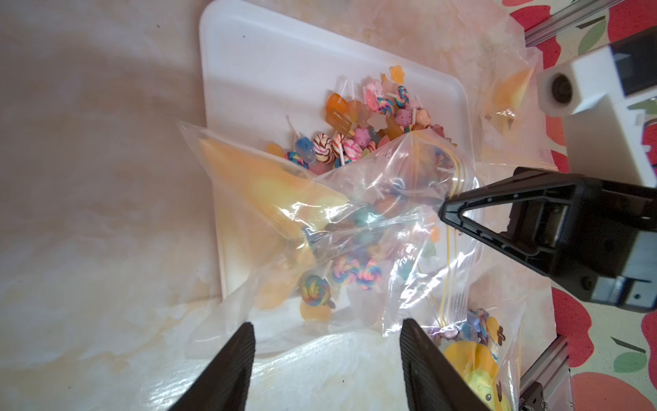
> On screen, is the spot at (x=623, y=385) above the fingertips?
no
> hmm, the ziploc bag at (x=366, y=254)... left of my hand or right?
right
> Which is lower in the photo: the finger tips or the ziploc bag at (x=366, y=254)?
the finger tips
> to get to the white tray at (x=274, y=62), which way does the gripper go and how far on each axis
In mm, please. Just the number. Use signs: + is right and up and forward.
-45, +100, +177
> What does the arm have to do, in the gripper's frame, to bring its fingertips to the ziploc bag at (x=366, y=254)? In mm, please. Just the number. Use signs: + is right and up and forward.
+32, -24, +77
